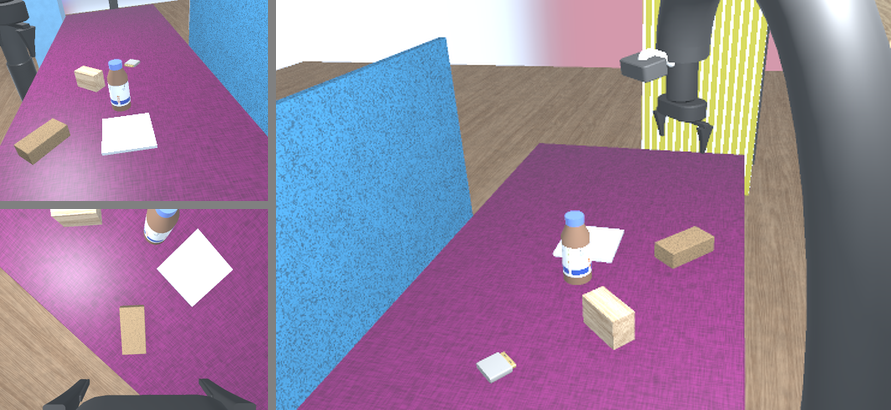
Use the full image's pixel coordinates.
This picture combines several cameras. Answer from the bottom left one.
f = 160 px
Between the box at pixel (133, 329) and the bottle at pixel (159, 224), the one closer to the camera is the bottle.
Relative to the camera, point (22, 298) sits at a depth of 105.4 centimetres.
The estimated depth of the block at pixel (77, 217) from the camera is 26.8 centimetres.
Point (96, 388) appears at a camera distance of 115.4 centimetres.
